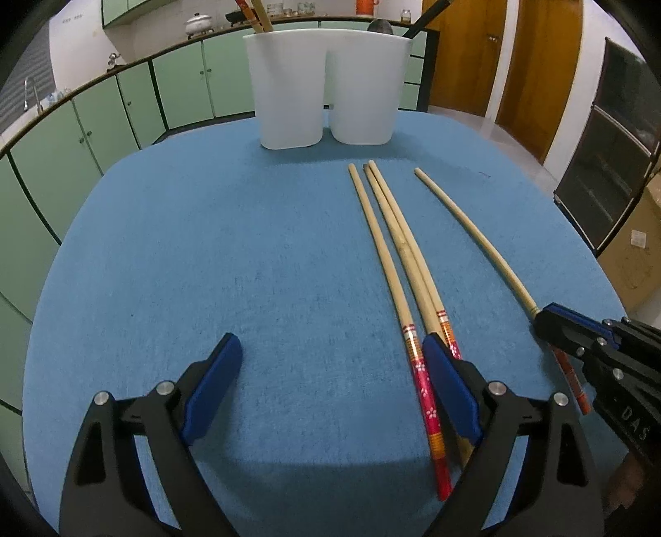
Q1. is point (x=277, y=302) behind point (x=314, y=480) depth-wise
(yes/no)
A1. yes

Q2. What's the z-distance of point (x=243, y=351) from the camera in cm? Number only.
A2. 11.5

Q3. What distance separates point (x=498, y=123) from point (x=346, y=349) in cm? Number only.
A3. 302.7

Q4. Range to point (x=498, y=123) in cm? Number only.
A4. 194.9

